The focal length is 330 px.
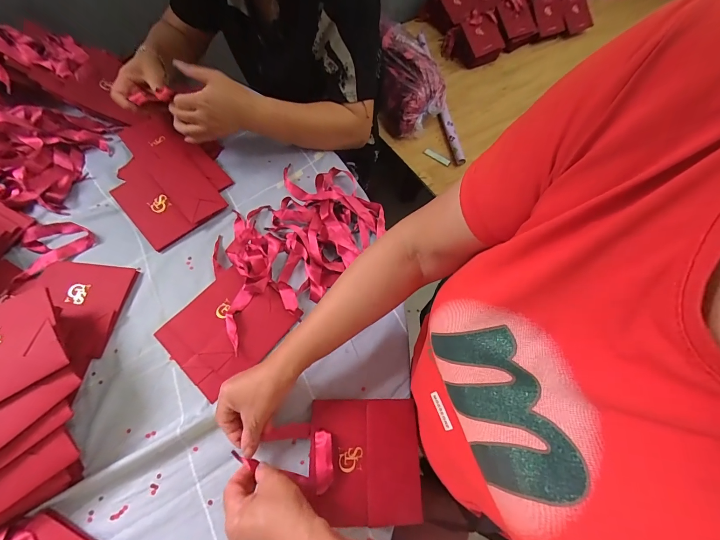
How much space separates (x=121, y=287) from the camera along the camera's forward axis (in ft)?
1.70

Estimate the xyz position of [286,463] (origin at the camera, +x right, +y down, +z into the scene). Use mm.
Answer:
(-93, 244, 413)

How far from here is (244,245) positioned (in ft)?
1.81

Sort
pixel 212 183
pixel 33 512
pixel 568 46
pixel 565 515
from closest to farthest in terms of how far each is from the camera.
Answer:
pixel 565 515, pixel 33 512, pixel 212 183, pixel 568 46

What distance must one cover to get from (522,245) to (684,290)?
0.08 metres

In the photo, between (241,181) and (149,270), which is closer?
(149,270)

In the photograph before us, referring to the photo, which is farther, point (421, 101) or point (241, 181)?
point (421, 101)

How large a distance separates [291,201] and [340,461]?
42.2cm

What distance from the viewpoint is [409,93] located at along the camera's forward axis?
114.9 centimetres

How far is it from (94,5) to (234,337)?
3.229 ft

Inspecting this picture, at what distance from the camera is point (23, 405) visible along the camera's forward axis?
1.215 ft

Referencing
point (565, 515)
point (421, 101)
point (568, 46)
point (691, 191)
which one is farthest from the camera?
point (568, 46)

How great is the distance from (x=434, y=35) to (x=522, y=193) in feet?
5.46

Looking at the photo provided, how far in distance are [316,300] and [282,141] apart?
363 mm

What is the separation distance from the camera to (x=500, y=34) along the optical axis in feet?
4.85

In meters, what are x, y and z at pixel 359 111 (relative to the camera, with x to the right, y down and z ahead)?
(-0.001, -0.318, 0.657)

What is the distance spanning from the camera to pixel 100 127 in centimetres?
67.8

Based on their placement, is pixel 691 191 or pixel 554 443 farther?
pixel 554 443

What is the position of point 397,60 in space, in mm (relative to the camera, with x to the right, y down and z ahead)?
(126, -714, 1115)

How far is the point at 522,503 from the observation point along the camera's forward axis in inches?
8.40

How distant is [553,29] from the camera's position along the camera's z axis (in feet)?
5.48

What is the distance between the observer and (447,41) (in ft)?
4.99

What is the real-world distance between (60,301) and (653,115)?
704 mm
